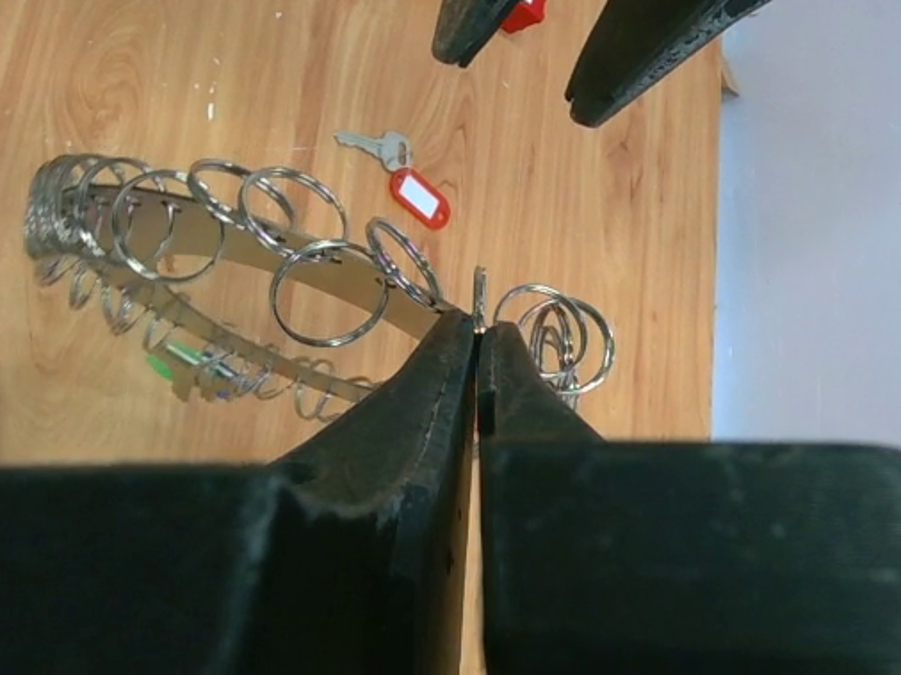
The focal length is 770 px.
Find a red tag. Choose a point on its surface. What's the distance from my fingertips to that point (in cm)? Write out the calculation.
Where the fingertips would meet: pixel (478, 336), depth ≈ 14.9 cm
Red tag: pixel (413, 193), depth ≈ 46.1 cm
Forward = object depth - fingertip depth = 46.1 - 14.9 = 31.2 cm
Right of the fingertips ≈ -5.1 cm
Down from the fingertips ≈ -4.8 cm
Distance = √(forward² + right² + down²) = √(31.2² + (-5.1)² + (-4.8)²) = 32.0 cm
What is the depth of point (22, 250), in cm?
31.2
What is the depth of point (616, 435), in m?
0.587
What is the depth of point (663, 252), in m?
0.661
